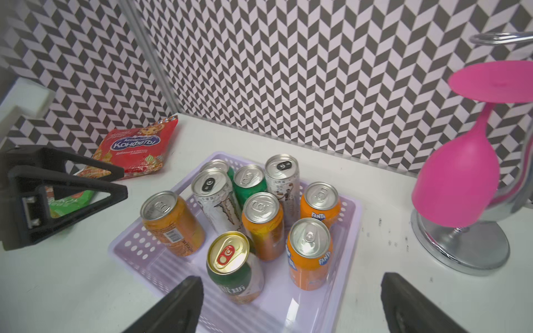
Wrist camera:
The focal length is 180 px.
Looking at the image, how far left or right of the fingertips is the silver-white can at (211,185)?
left by 10.7 centimeters
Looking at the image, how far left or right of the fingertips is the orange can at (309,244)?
right by 3.6 centimeters
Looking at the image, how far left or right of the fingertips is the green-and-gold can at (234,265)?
left by 6.0 centimeters
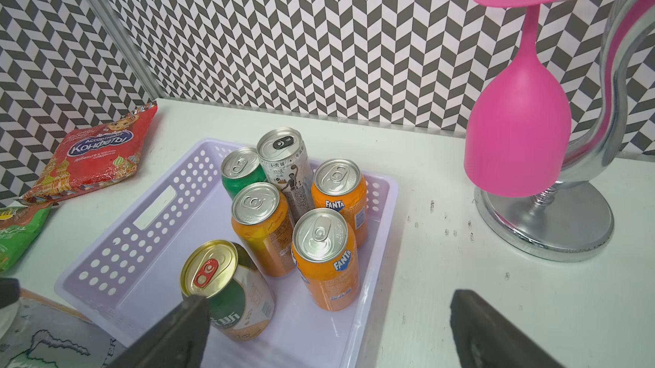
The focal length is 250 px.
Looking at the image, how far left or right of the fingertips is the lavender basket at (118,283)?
left by 27.0 centimeters
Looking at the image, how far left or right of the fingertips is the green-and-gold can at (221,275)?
left by 8.7 centimeters
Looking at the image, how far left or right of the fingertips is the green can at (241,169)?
left by 9.5 centimeters
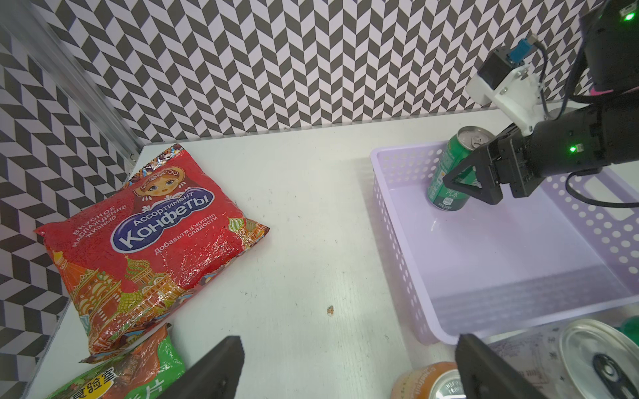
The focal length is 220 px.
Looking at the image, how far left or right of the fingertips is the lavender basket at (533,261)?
right by 28.6 centimeters
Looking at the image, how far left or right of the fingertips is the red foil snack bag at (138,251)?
left by 26.4 centimeters
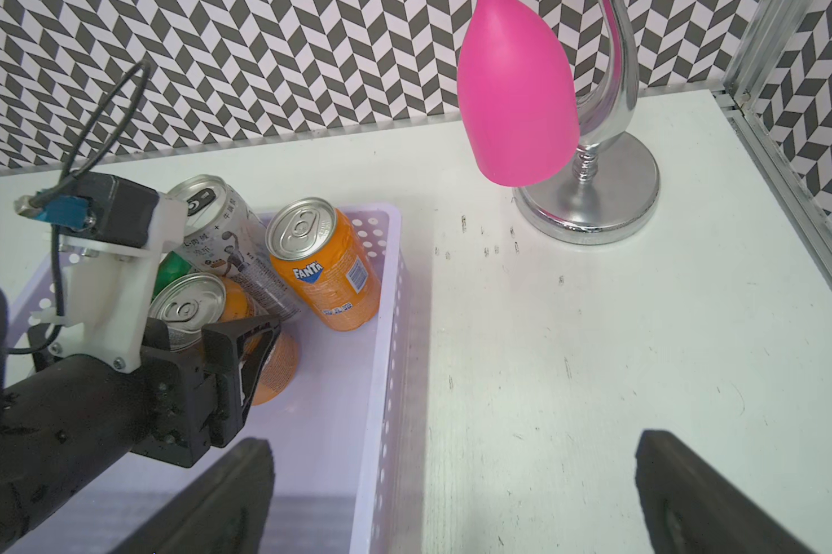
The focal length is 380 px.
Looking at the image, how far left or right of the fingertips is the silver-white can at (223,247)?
left by 15.4 centimeters
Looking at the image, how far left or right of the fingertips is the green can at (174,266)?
left by 19.7 centimeters
